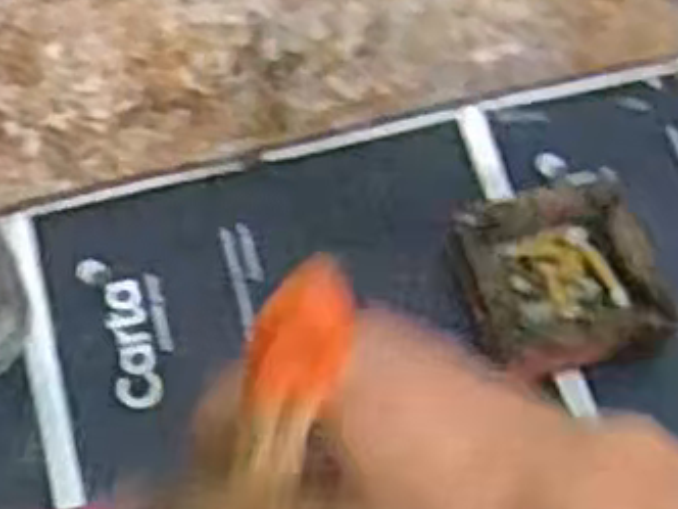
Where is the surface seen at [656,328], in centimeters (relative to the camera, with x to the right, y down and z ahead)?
(17.3, 4.0, 76.6)

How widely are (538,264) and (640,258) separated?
6.1cm

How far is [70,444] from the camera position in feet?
2.590

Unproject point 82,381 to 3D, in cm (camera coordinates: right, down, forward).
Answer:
(-14.8, 7.3, 81.1)

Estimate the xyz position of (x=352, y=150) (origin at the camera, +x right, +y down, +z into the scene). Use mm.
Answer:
(9, -67, 916)

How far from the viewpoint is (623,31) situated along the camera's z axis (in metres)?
0.897

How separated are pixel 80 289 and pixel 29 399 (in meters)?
0.078

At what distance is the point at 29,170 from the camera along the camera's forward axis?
872 mm

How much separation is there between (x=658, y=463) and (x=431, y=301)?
1.367 feet

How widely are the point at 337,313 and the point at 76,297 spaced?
0.471m

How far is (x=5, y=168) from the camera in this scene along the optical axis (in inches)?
33.98

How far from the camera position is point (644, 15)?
873 millimetres

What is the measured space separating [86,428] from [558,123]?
352 mm

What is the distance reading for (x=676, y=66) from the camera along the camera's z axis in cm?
92.5

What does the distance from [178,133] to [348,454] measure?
46.5 centimetres

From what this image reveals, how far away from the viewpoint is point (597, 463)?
428 millimetres

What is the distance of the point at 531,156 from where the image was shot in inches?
34.85

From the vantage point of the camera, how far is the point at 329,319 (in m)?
0.397
